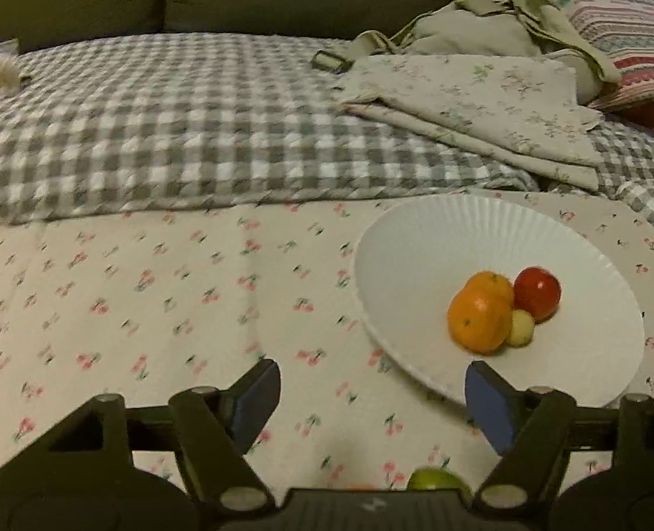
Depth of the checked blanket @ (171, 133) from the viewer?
38.6 cm
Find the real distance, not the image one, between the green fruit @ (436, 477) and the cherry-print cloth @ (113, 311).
23.9 cm
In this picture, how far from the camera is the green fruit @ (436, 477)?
19.4 cm
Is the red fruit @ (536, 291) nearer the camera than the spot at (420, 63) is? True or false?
true
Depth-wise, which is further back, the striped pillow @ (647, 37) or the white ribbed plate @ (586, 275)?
the striped pillow
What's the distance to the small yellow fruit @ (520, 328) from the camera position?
27.1 cm
